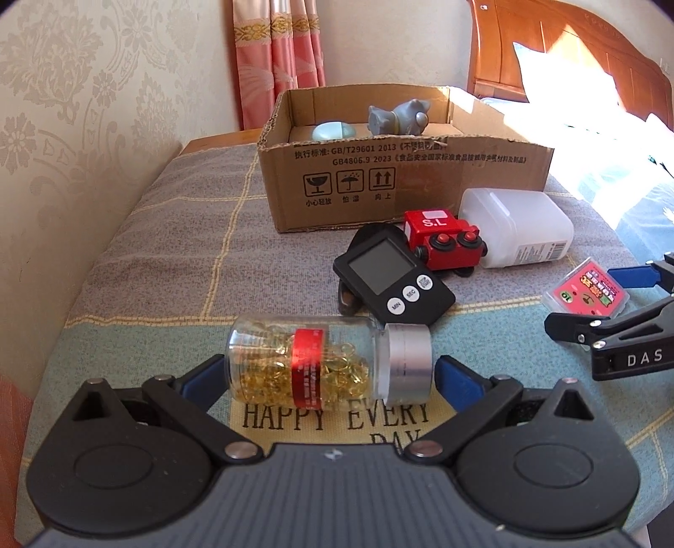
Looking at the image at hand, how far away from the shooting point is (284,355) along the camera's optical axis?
5.11 inches

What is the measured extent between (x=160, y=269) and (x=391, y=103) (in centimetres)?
37.6

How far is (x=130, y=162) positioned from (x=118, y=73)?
0.388 ft

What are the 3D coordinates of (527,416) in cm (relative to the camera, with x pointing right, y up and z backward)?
(5.9, -4.1, -7.6)

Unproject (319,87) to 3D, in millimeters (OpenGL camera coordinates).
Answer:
(-18, 272, -376)

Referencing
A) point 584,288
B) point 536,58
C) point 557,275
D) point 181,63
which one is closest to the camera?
point 584,288

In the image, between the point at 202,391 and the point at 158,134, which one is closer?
the point at 202,391

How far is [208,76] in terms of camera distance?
53.6 centimetres

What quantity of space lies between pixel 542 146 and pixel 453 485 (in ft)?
0.886

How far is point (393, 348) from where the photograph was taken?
0.431 ft

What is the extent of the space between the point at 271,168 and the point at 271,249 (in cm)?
6.6

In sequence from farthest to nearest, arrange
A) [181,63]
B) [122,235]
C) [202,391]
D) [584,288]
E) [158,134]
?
[181,63], [158,134], [122,235], [584,288], [202,391]

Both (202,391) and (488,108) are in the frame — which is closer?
(202,391)

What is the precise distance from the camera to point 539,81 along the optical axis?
915 mm

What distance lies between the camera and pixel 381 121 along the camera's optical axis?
0.314 meters

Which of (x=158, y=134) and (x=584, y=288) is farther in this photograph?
(x=158, y=134)

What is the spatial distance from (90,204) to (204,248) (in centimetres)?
14.3

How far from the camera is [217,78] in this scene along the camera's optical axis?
1.960 feet

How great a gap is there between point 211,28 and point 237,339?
2.448 feet

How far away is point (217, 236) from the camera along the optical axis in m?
0.257

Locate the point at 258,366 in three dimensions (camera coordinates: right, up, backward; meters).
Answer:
(-0.032, -0.036, -0.129)

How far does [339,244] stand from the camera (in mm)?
245

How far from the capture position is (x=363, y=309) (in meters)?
0.199
